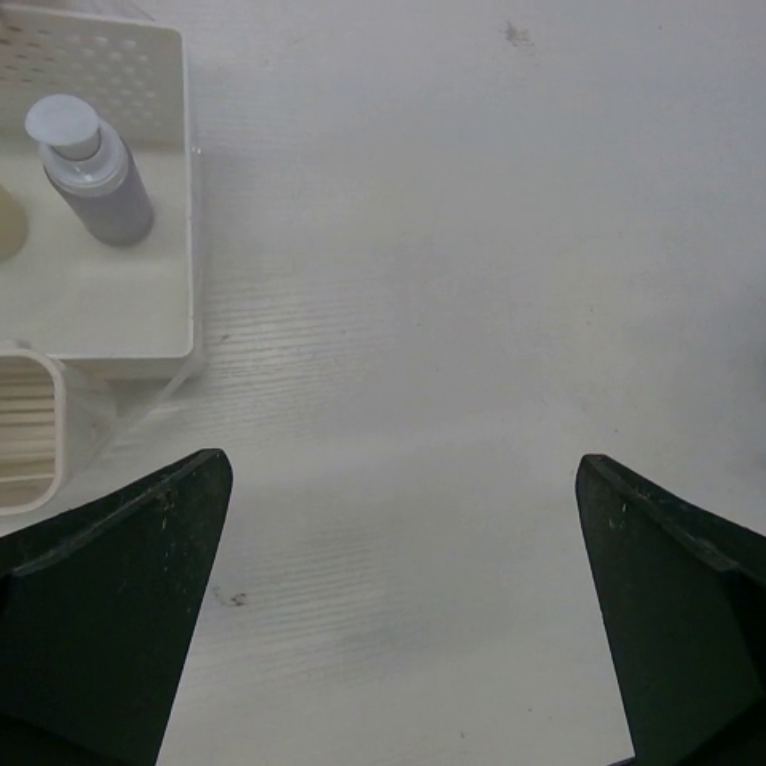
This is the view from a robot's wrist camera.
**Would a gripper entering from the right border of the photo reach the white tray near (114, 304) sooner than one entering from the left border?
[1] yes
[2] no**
2

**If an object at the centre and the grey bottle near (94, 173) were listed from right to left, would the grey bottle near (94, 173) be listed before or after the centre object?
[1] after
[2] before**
1

